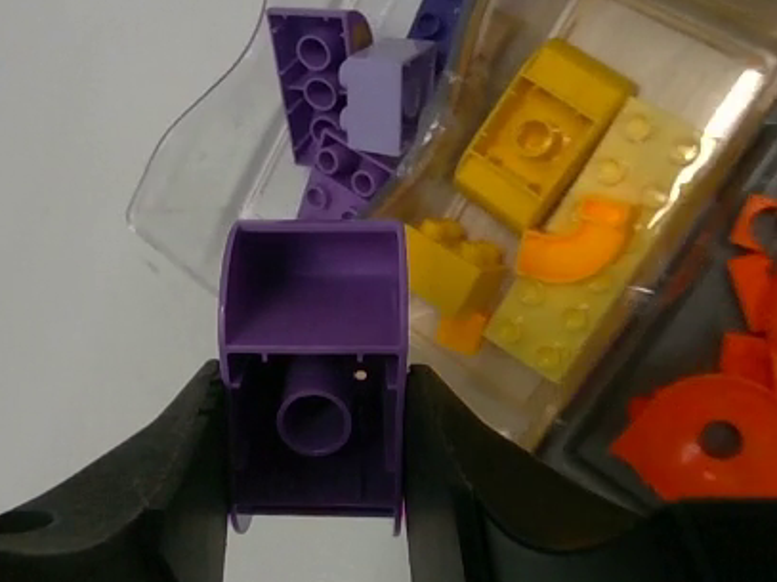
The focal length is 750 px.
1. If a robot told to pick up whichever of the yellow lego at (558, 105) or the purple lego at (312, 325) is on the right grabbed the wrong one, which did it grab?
The purple lego.
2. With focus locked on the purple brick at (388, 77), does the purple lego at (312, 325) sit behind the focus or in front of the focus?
In front of the focus.
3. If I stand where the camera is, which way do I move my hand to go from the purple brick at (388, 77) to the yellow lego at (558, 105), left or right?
Right.
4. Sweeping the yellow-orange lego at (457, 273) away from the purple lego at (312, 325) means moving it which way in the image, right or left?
Right.
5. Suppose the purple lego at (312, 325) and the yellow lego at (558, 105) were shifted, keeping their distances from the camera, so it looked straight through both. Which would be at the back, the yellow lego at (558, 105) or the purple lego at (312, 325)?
The yellow lego.
